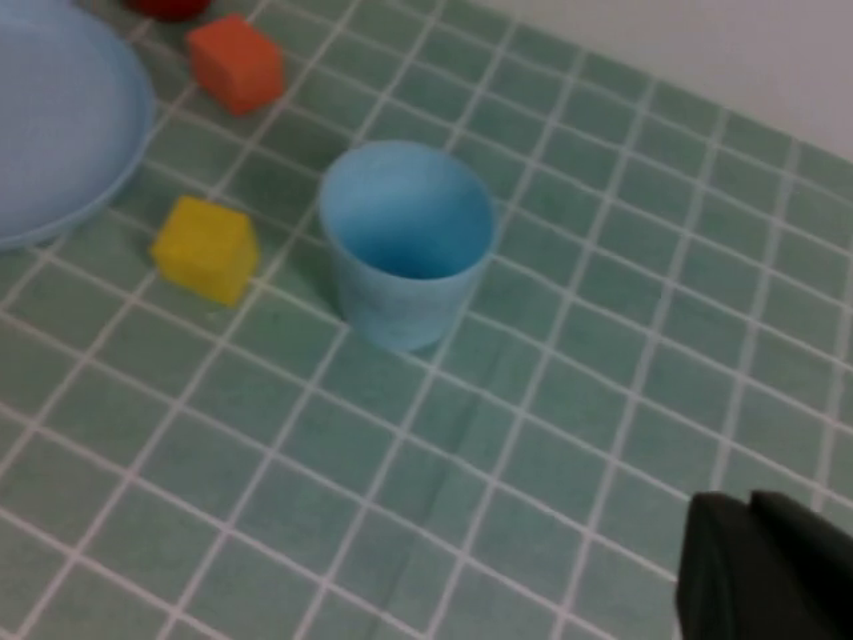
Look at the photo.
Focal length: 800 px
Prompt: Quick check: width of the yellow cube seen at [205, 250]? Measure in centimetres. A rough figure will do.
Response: Somewhere near 5 centimetres.

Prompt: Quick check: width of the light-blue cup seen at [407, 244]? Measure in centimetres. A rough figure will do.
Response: Somewhere near 7 centimetres.

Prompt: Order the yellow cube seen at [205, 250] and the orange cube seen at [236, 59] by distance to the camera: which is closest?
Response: That's the yellow cube.

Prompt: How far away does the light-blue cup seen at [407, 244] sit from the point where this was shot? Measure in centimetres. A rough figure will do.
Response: 41 centimetres.

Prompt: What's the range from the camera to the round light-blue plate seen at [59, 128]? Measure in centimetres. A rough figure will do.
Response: Its depth is about 43 centimetres.

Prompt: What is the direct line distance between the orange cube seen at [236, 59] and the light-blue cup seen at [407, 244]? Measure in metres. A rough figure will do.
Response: About 0.14 metres.

